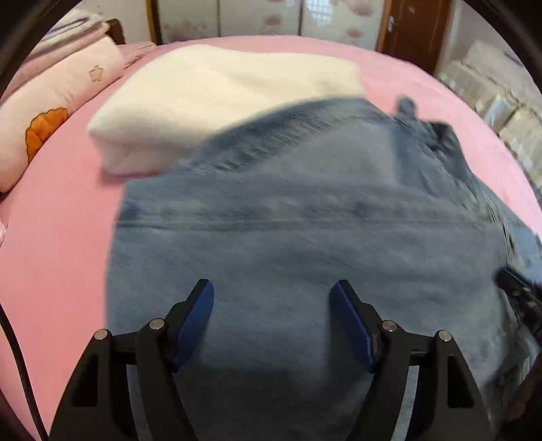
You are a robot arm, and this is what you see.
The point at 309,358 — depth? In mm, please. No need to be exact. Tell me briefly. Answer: It's about 87 mm away.
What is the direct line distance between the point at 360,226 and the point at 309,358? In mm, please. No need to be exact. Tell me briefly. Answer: Straight line: 74 mm.
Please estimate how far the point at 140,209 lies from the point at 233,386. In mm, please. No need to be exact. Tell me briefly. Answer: Roughly 109 mm.
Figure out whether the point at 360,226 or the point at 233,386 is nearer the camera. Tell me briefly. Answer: The nearer one is the point at 233,386.
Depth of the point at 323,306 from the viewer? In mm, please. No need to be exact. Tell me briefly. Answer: About 97 mm from the camera.
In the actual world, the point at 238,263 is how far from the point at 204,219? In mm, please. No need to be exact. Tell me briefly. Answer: 29 mm or so.
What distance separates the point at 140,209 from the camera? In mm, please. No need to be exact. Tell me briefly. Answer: About 106 mm.
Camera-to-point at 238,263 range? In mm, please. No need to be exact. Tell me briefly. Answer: Its depth is about 102 mm.
